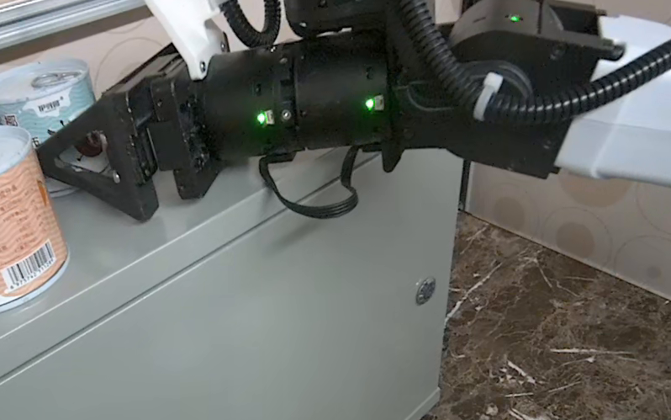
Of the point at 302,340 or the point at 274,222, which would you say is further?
the point at 302,340

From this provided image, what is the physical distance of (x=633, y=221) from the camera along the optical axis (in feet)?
2.920

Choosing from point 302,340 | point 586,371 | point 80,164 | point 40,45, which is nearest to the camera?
point 80,164

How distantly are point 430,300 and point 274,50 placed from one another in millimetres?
318

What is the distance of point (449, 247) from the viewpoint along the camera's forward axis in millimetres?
553

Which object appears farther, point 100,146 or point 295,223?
point 295,223

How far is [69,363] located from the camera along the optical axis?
26.5 centimetres

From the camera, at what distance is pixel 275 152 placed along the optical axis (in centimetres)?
32.5

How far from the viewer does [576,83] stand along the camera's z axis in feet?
0.891

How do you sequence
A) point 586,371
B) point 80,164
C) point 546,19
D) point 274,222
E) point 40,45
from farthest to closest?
point 586,371 > point 40,45 > point 274,222 > point 80,164 > point 546,19

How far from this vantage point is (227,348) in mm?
357

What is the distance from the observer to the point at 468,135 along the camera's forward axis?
0.929 ft

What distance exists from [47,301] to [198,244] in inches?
3.51

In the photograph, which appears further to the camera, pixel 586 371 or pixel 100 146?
pixel 586 371

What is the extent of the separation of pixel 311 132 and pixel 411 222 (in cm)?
19.4

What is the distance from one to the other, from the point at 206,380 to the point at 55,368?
0.111 meters

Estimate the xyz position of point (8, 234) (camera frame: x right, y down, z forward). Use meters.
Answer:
(-0.152, 0.010, 0.240)

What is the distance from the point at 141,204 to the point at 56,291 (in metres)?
0.066

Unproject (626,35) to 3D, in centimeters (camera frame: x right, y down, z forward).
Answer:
(12.2, -6.8, 28.6)

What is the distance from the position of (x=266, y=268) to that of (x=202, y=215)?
6.5 cm

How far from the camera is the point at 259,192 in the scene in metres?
0.340

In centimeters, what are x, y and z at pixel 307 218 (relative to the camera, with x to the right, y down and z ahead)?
(-2.2, 0.7, 38.2)

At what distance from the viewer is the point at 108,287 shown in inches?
10.74
